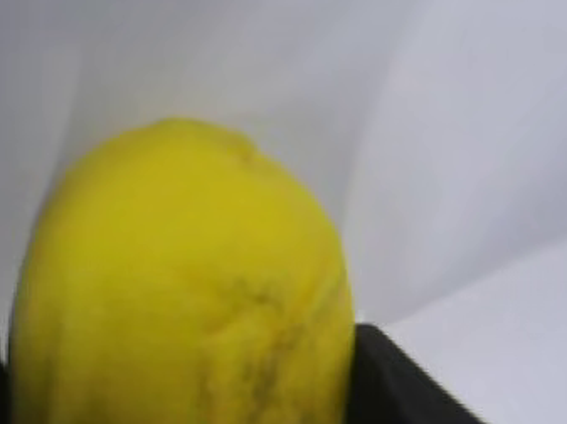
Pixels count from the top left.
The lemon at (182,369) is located 2.5 cm from the end effector's fingertips.
